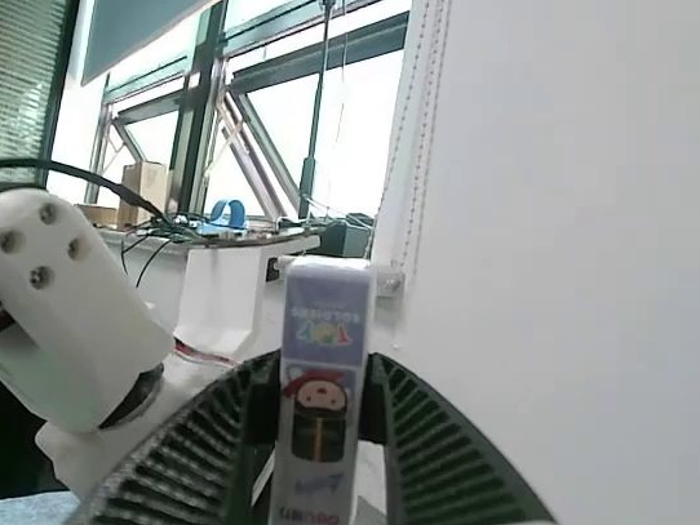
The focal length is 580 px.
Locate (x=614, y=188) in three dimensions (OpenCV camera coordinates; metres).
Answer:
(0.234, -0.065, 0.512)

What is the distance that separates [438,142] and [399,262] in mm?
148

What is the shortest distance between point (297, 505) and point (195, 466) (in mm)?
43

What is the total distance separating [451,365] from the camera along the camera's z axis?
0.637 metres

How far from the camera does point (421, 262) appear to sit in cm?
67.2

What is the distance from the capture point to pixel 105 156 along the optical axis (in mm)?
2125

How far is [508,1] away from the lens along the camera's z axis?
0.621 meters

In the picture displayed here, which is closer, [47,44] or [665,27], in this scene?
[665,27]

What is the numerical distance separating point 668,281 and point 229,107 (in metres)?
1.240

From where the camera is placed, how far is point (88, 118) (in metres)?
2.230

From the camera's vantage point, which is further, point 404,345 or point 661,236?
point 404,345

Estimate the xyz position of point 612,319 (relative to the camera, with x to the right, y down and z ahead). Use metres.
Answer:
(0.229, 0.050, 0.507)

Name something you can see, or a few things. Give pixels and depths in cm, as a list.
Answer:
- small purple eraser (318, 455): 12.4 cm

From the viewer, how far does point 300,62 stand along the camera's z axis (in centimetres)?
127.4

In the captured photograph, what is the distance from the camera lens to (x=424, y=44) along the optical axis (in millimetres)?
704

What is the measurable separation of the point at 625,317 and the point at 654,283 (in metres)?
0.038

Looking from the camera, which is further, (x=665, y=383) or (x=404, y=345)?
(x=404, y=345)

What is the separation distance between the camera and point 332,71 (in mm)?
1145
